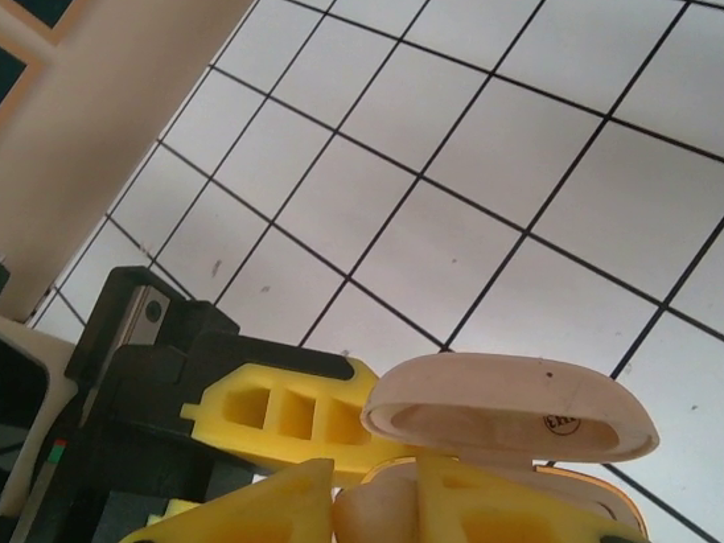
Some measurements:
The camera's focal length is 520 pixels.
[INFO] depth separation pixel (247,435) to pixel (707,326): 19.1 cm
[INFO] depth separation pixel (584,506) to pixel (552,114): 29.9 cm
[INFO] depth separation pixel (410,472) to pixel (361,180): 35.6 cm
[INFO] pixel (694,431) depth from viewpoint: 29.3 cm
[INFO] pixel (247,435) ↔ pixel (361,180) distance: 35.1 cm
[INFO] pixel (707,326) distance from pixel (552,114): 18.3 cm
